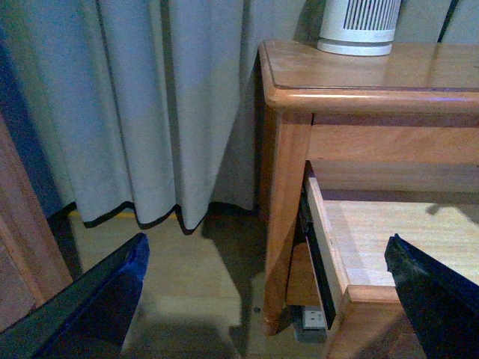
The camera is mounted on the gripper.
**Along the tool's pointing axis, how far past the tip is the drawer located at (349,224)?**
8.5 inches.

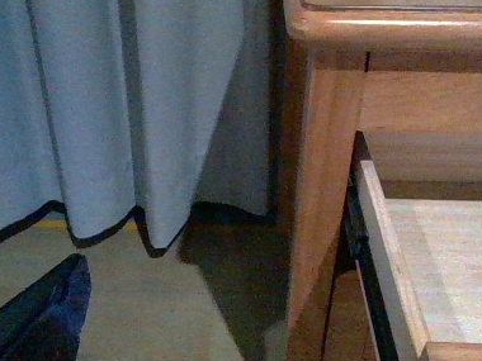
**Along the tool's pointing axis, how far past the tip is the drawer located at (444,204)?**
10.0 inches.

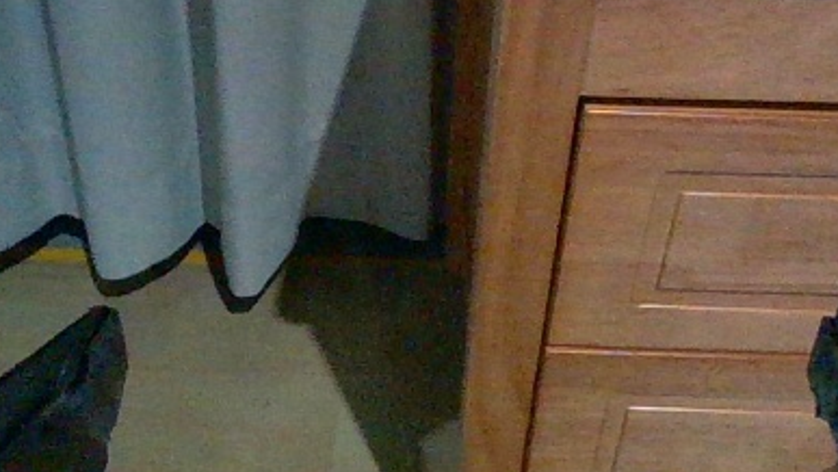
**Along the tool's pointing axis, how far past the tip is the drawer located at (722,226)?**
9.9 inches.

